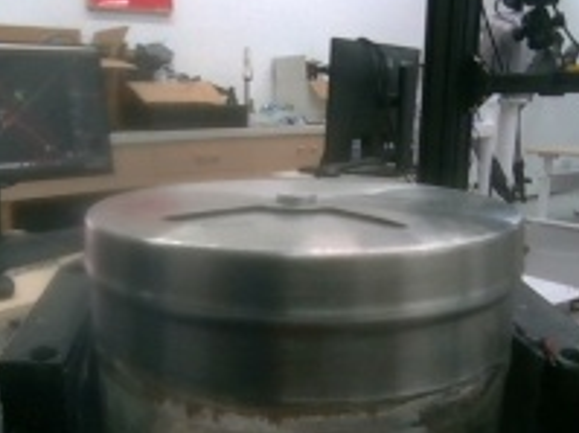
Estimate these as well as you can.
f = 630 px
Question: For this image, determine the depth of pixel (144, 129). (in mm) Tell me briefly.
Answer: Relative to the camera, pixel (144, 129) sits at a depth of 2709 mm.

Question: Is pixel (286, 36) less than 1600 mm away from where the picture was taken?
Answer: nope

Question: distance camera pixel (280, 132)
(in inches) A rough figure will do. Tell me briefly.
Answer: The camera is separated from pixel (280, 132) by 122 in.

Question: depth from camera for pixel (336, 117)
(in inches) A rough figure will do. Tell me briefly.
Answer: The estimated depth of pixel (336, 117) from the camera is 75 in.

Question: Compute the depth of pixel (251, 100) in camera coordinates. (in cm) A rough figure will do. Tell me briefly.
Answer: Along the camera's viewing axis, pixel (251, 100) is 354 cm out.

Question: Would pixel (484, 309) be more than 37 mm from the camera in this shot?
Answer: yep

